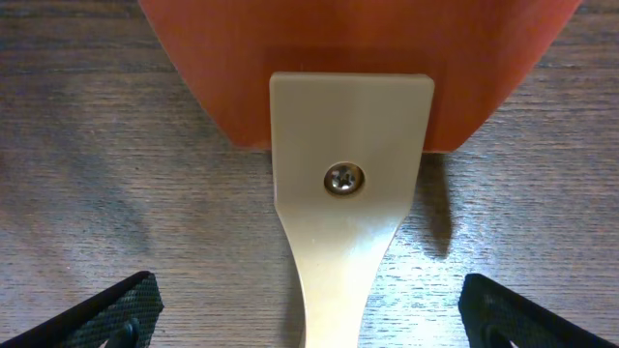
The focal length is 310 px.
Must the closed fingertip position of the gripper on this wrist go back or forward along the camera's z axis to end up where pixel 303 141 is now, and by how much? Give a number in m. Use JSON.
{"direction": "back", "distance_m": 0.026}

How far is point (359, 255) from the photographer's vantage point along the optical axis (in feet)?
0.276

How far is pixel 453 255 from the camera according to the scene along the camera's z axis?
0.104 m

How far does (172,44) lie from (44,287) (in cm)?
11.0

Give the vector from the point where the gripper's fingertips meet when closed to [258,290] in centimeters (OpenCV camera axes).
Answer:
(-1.7, 0.7, 1.8)

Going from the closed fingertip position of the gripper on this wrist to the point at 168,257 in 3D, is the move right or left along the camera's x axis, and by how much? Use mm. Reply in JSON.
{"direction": "left", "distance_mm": 47}

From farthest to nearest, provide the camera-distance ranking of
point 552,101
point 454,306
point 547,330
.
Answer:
point 454,306 > point 552,101 > point 547,330

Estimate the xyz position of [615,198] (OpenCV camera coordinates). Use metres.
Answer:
(0.093, 0.008, 0.094)

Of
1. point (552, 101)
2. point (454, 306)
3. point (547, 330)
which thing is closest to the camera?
point (547, 330)

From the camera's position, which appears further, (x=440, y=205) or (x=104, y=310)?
(x=440, y=205)

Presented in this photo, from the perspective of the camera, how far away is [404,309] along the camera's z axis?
11.6 cm

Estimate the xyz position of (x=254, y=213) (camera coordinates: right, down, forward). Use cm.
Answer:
(-1.6, 1.3, 9.8)

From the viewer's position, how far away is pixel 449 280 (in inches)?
4.30

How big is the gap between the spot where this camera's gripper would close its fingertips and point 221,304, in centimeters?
4.1

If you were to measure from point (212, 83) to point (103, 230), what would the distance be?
2.75 inches

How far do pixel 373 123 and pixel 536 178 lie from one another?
0.060 metres

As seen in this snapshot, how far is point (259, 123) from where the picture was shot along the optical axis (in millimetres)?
71

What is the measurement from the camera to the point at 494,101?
67 mm

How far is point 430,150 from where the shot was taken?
73 millimetres

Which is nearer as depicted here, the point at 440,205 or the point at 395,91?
the point at 395,91

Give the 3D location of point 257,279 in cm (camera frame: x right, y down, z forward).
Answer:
(-1.7, 3.8, 11.0)

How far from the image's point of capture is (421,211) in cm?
9.7

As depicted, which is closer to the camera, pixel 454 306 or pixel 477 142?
pixel 477 142

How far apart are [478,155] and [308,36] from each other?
2.33 inches

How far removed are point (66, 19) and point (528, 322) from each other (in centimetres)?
12.6

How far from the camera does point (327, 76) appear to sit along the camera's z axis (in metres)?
0.063
